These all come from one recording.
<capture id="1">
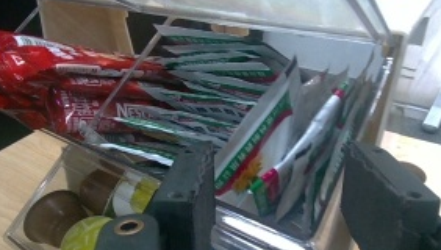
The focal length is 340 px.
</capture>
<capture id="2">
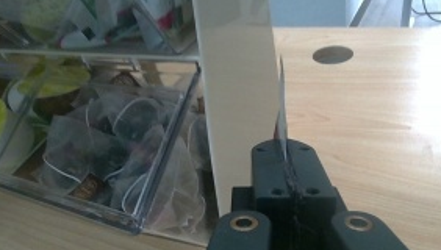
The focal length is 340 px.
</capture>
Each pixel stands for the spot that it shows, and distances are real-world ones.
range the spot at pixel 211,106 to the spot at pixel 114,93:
3.9 inches
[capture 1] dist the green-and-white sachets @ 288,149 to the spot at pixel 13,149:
21.4 inches
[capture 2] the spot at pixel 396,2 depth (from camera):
83.0 inches
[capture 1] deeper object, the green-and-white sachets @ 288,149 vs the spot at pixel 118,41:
The spot at pixel 118,41
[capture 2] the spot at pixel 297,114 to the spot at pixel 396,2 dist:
86.4 inches
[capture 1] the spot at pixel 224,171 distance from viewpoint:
5.6 inches
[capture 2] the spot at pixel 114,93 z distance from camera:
10.3 inches
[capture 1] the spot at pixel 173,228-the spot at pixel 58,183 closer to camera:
The spot at pixel 173,228
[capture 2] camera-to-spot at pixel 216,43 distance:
7.2 inches
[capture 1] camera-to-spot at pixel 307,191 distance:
5.4 inches
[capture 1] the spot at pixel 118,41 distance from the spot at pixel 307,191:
10.4 inches
